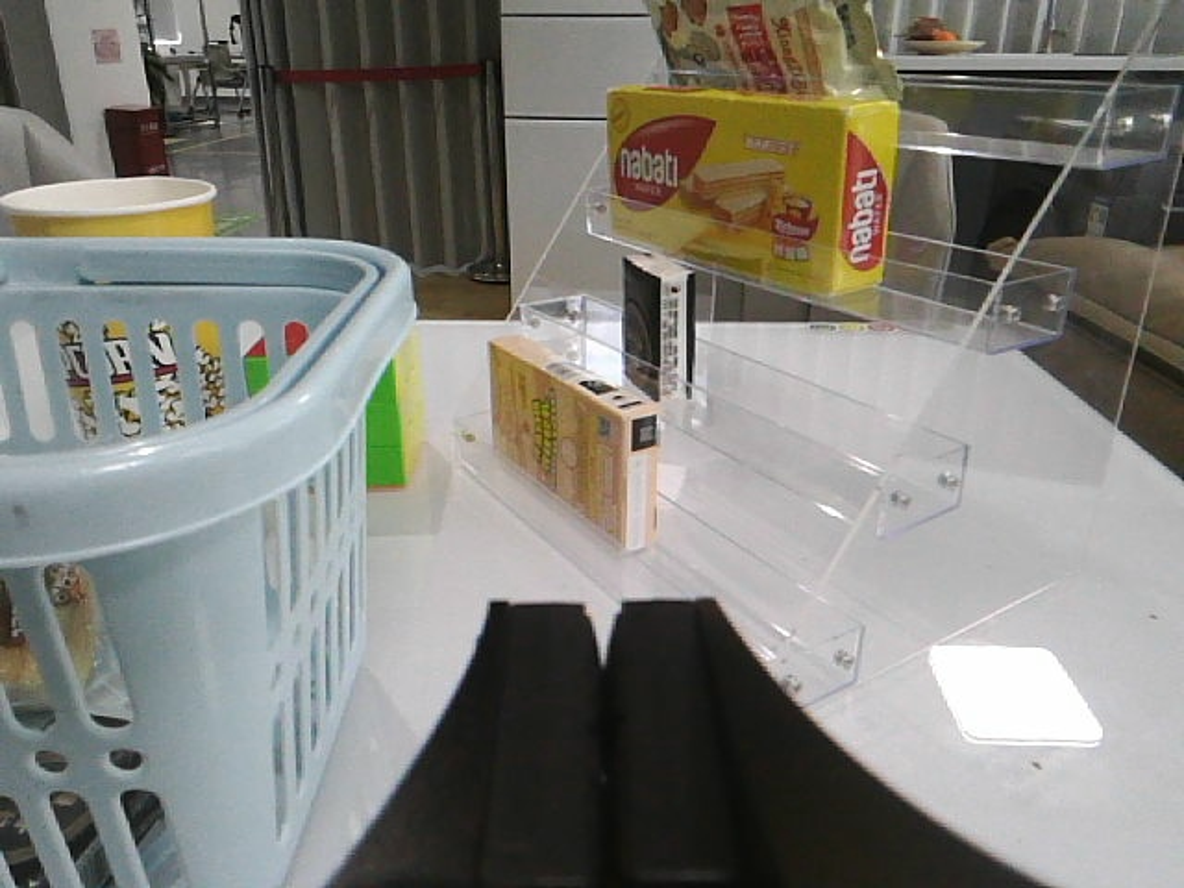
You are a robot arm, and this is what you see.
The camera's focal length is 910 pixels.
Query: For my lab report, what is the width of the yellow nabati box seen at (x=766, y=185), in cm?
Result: approximately 9.3 cm
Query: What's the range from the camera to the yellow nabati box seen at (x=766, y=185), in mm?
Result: approximately 472 mm
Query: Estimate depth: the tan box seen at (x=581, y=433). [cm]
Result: approximately 50.7 cm
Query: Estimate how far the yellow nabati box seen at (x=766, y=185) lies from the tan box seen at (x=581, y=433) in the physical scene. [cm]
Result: approximately 16.4 cm
